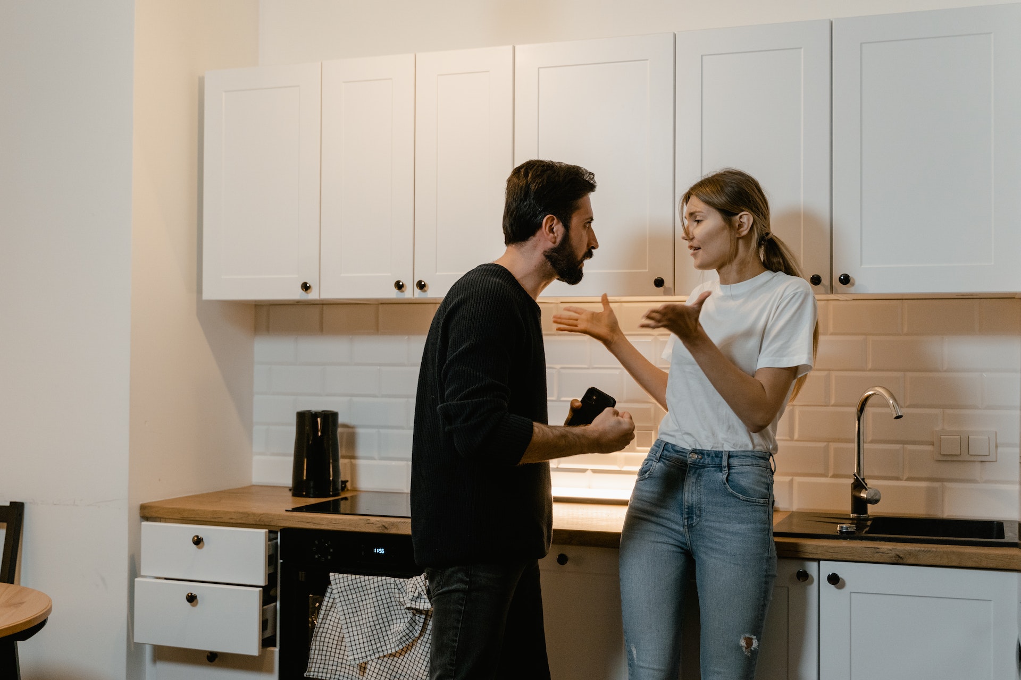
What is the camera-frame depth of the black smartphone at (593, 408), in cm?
208.0
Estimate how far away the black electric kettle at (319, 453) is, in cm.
286.9
